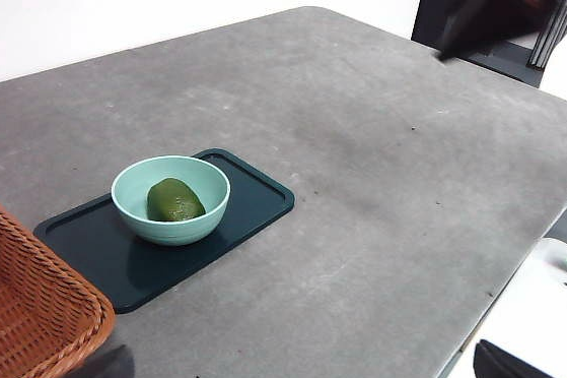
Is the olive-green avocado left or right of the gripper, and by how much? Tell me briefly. Around 0.142 meters left.
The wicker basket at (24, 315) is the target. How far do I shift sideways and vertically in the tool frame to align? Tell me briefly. Go 0.252 meters left and 0.133 meters down.
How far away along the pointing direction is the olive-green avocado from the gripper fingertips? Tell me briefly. Still 0.375 meters.
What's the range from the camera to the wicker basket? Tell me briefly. Somewhere near 0.413 meters.
